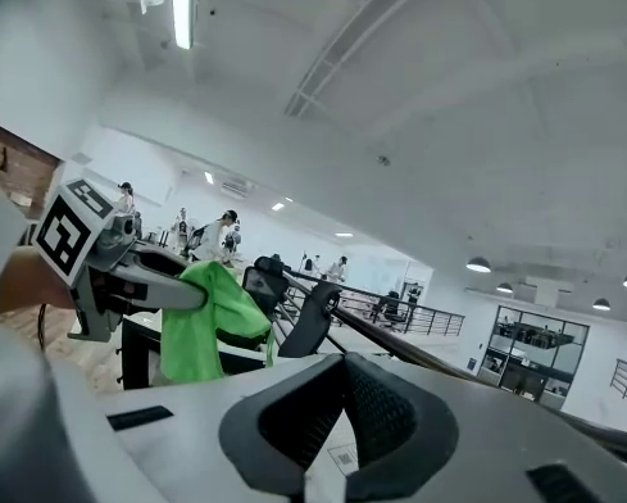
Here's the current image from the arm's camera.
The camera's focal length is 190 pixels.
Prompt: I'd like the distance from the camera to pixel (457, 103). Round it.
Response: roughly 167 centimetres

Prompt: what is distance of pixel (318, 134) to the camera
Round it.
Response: roughly 315 centimetres

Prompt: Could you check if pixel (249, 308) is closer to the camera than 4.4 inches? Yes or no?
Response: no

